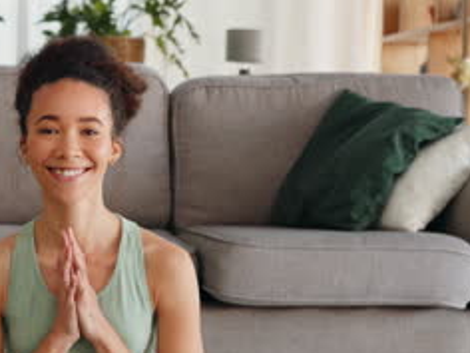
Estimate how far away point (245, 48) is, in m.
5.594
